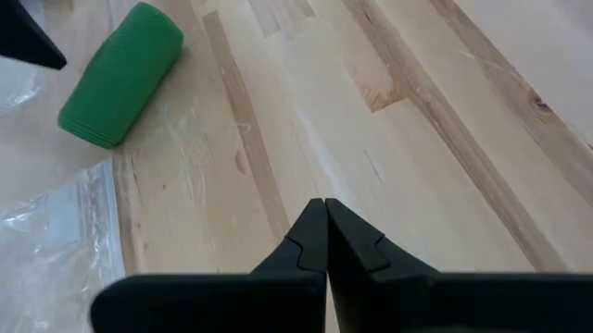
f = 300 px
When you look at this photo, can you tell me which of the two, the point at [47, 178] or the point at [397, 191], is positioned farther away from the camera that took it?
point at [47, 178]
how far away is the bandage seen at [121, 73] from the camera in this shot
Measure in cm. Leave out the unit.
22.4
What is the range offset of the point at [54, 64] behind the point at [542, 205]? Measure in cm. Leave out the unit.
5.7
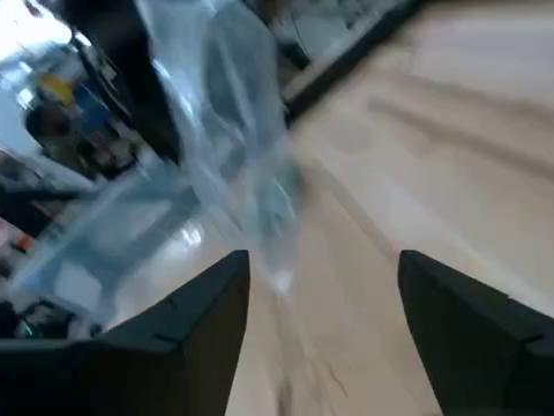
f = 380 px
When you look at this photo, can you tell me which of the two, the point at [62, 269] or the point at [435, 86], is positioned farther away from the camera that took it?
point at [62, 269]
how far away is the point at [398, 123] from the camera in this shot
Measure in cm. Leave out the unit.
41.9
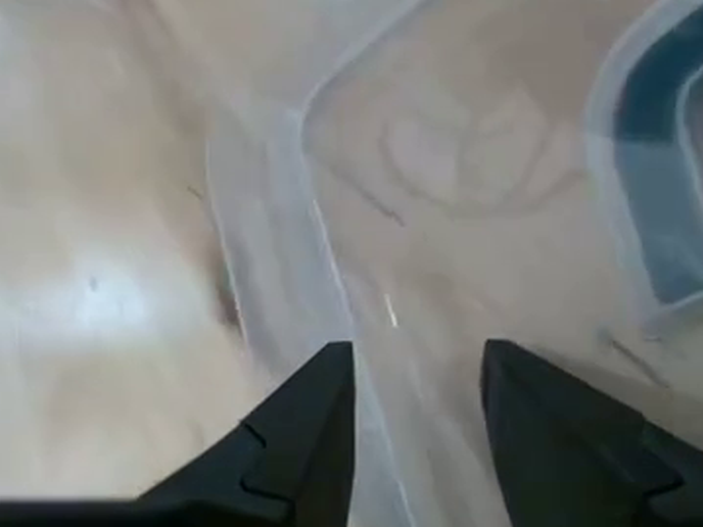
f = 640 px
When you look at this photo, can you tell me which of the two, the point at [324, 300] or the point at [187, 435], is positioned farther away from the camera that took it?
point at [187, 435]
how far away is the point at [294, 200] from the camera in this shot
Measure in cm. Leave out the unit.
15.0
